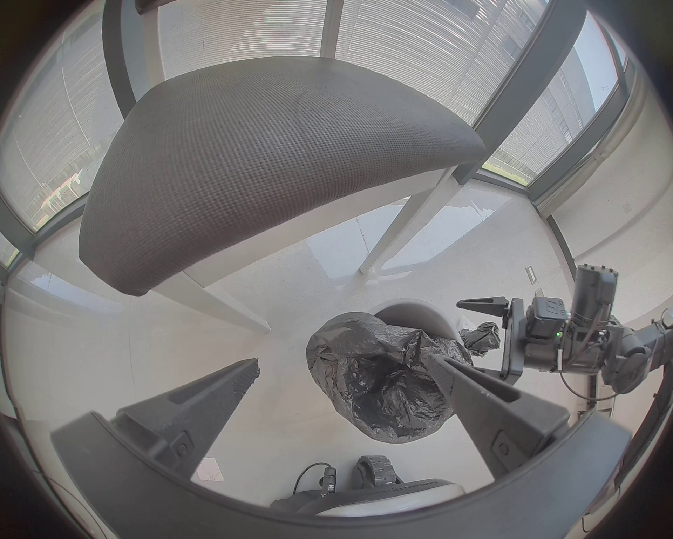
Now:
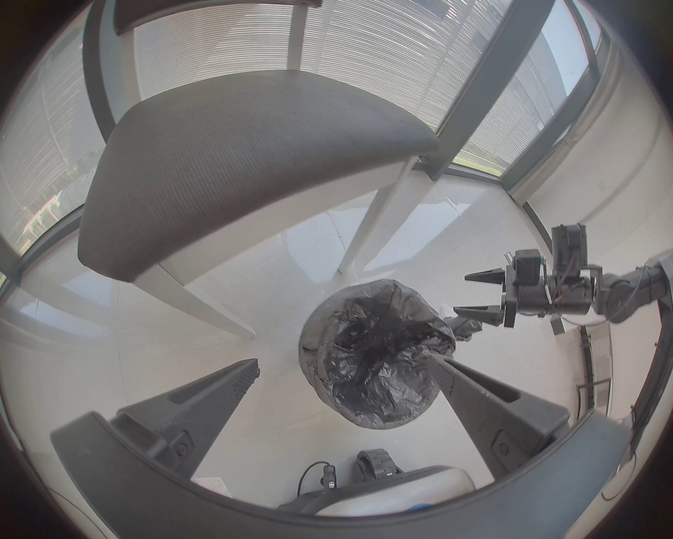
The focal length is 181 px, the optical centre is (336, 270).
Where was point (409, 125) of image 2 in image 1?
[460, 129]
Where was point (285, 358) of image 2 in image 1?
[297, 356]
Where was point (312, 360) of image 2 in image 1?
[330, 371]
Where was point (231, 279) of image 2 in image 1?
[248, 271]
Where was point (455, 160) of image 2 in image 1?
[484, 165]
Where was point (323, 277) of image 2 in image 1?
[342, 276]
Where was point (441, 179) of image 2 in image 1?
[468, 184]
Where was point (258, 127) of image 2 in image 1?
[308, 111]
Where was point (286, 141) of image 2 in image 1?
[344, 131]
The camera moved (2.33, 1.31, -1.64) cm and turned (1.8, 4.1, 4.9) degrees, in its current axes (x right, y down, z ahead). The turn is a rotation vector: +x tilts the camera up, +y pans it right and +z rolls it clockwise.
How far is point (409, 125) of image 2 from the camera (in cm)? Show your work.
Match in image 1: (460, 129)
Lens distortion: too large to triangulate
Estimated depth ≈ 16.3 cm
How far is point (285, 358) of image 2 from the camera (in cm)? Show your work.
Match in image 1: (297, 356)
Lens distortion: too large to triangulate
Estimated depth ≈ 42.7 cm
